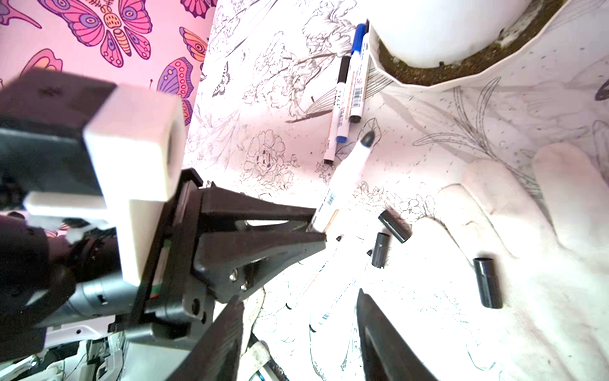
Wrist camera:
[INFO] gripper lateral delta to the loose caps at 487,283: Right by 151 mm.
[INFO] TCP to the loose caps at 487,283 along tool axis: 55 mm.
